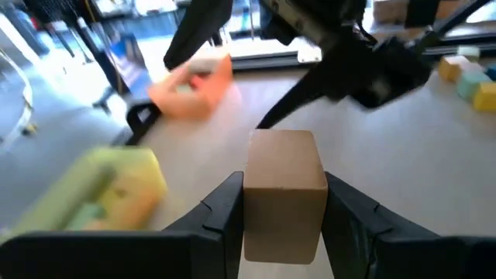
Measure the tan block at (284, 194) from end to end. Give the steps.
Real size ≈ 5.7 cm
Opposite edges: (282, 263), (287, 130)
Size in pixels = sqrt((287 - 282)^2 + (263 - 130)^2) = 133 px
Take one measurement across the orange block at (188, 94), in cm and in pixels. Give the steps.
Real size ≈ 18.5 cm
Opposite edges: (163, 113), (231, 64)
Size in pixels = sqrt((231 - 163)^2 + (113 - 64)^2) = 84 px
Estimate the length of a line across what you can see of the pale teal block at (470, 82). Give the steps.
Real size ≈ 3.2 cm
Opposite edges: (462, 73), (476, 89)
Size in pixels = sqrt((476 - 462)^2 + (89 - 73)^2) = 21 px
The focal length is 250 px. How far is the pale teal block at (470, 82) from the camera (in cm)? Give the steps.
Distance from the camera = focal length * real size / size in pixels = 250 * 3.2 / 21 = 38.1 cm
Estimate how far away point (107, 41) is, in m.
2.41
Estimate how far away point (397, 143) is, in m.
0.36
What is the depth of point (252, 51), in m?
0.64
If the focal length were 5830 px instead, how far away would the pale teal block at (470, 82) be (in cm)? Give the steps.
Distance from the camera = focal length * real size / size in pixels = 5830 * 3.2 / 21 = 888.4 cm
